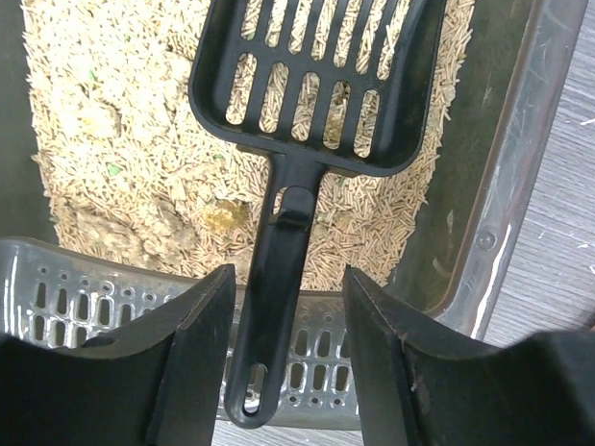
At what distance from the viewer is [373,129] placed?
0.20 metres

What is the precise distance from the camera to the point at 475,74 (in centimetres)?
18.5

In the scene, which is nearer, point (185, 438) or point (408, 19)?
point (185, 438)

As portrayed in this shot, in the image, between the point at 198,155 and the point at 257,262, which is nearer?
the point at 257,262

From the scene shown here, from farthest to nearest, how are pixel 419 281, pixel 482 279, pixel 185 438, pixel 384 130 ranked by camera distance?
pixel 419 281
pixel 384 130
pixel 482 279
pixel 185 438

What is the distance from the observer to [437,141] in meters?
0.21

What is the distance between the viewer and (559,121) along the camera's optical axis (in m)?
0.21

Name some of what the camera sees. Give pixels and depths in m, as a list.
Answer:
- litter [116,167]: 0.211 m

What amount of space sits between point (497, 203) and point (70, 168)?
0.22 m

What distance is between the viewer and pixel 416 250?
0.718 feet

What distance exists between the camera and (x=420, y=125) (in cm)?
17.2

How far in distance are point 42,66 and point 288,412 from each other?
0.22 meters

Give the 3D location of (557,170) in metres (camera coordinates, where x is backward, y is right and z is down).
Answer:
(-0.216, 0.149, -0.030)

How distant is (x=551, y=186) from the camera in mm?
218

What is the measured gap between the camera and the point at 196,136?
20.0cm

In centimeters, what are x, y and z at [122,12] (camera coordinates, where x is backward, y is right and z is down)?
(-18.5, -8.6, -10.4)

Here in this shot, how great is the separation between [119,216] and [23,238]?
0.06 metres

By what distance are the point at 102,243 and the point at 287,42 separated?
158 millimetres
